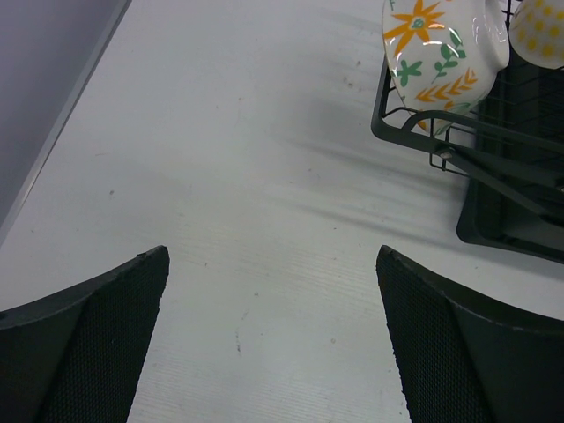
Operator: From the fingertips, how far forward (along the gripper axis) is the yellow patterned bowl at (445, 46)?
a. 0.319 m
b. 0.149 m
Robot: b. 0.149 m
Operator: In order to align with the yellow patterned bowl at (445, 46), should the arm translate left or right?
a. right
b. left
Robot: a. right
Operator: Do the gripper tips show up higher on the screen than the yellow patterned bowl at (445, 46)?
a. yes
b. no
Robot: b. no
